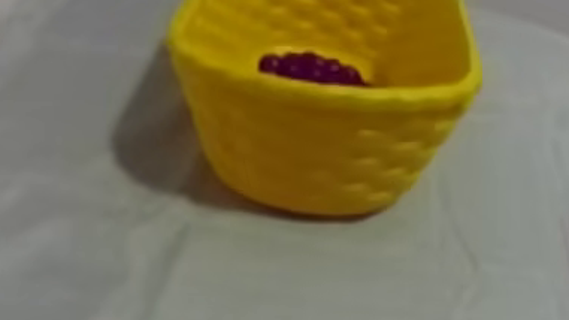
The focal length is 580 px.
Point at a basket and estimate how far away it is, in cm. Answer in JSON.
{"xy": [320, 148], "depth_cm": 33.6}
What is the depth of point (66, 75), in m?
0.482
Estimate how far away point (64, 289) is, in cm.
33.7
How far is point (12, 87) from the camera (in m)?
0.465
